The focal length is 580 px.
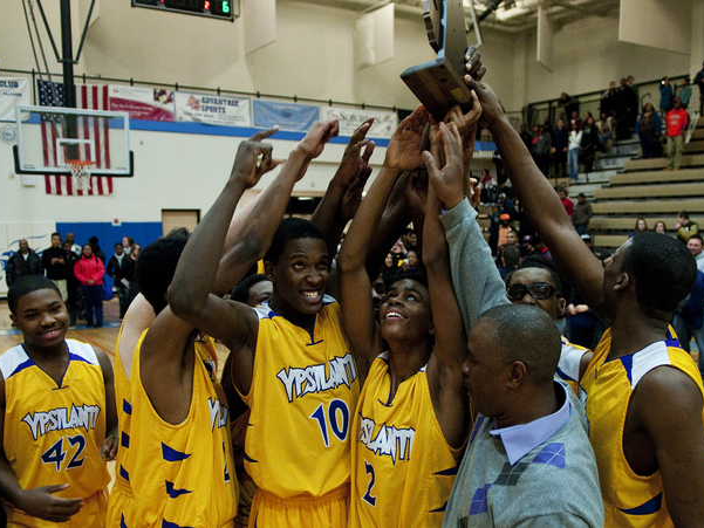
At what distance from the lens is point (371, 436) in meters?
1.95

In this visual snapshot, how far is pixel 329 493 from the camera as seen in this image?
205cm

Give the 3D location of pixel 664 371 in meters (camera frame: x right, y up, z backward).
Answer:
(0.84, -0.29, -1.57)

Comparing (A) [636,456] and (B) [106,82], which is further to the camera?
(B) [106,82]

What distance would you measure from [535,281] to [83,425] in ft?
6.46

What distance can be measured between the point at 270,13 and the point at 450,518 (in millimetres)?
16501

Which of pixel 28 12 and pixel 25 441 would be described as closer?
pixel 25 441

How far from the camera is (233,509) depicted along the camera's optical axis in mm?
2040

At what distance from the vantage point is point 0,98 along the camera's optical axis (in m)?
12.9

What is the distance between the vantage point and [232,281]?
1.96 m

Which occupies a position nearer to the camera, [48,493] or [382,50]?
[48,493]

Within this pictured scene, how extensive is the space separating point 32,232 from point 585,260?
588 inches

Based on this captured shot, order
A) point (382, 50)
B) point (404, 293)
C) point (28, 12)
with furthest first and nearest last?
point (382, 50), point (28, 12), point (404, 293)

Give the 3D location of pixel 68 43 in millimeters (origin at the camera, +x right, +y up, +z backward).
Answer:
(-4508, 3502, -9258)

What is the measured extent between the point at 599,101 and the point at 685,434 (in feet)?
66.1

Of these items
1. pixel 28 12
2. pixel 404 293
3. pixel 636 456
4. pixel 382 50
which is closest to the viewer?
pixel 636 456

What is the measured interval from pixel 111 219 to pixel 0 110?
11.4 ft

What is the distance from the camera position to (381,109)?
1927cm

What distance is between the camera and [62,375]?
2466 mm

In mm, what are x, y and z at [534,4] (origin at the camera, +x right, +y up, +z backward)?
(5923, 8430, -18980)

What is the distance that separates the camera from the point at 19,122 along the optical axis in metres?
8.51

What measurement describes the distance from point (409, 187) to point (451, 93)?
52cm

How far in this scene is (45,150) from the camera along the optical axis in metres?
8.69
